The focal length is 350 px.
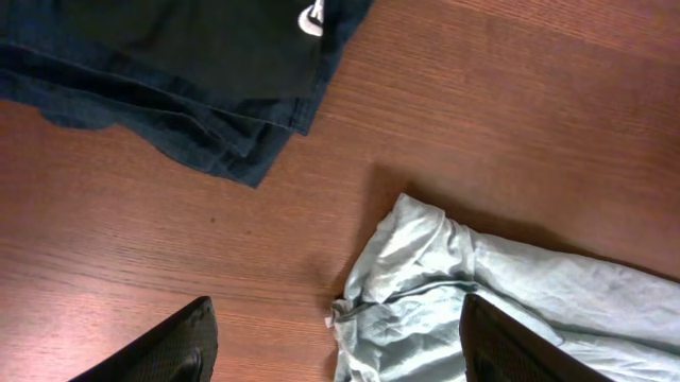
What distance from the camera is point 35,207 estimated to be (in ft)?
0.846

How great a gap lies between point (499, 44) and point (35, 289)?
0.416 m

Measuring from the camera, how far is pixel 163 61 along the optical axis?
0.203 metres

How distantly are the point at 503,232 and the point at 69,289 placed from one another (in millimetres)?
368

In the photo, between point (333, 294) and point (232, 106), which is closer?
point (232, 106)

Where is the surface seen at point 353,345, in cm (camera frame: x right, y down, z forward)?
(0.9, 12.5, 28.0)

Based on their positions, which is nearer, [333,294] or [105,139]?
[105,139]

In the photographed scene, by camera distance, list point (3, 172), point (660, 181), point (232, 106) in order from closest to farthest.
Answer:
1. point (232, 106)
2. point (3, 172)
3. point (660, 181)

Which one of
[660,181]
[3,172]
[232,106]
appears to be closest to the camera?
[232,106]

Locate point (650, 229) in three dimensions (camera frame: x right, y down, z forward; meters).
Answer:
(0.293, 0.036, 0.324)

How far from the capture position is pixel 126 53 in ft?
0.676

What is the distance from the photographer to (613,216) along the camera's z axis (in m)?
0.316

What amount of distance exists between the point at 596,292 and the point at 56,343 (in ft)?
1.541

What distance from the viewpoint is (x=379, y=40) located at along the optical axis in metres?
0.257

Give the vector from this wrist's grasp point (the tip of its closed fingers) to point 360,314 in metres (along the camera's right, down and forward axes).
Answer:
(0.016, 0.068, 0.191)

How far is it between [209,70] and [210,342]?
0.165m

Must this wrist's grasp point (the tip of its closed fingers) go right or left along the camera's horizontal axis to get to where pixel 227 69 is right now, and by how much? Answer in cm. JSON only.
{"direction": "left", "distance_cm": 6.7}

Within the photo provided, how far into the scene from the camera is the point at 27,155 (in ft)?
0.816

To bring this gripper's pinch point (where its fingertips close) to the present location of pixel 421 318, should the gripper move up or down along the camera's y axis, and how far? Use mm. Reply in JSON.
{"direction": "down", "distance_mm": 74}

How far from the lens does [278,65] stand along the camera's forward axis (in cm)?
20.6

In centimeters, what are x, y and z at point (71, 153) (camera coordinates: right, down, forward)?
(-20.0, -2.9, 25.2)

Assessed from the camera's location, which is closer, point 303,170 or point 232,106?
point 232,106

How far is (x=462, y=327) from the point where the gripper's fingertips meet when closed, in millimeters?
35

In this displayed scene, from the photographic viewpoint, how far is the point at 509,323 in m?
0.075

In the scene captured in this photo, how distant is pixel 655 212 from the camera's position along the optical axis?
0.321 m

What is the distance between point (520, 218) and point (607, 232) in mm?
92

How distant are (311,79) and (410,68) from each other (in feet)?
0.298
